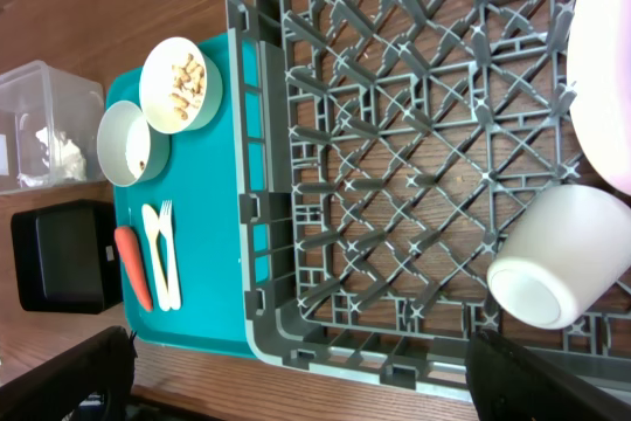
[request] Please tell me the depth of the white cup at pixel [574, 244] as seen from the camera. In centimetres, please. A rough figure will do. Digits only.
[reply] 24
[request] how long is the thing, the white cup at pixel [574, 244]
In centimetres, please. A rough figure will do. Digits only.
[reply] 10
